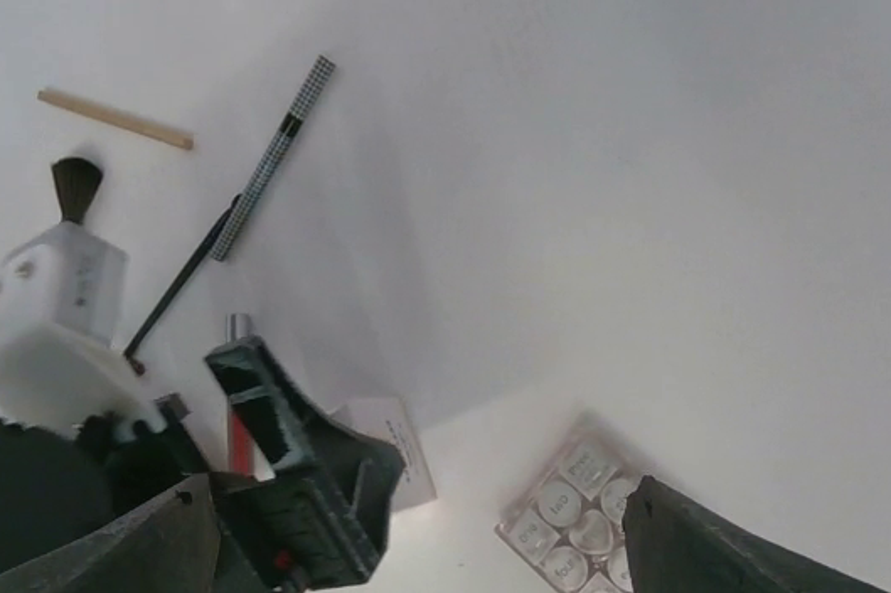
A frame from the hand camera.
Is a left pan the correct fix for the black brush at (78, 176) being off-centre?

Yes

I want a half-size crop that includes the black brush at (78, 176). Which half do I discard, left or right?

Right

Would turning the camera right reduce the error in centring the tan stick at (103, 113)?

No

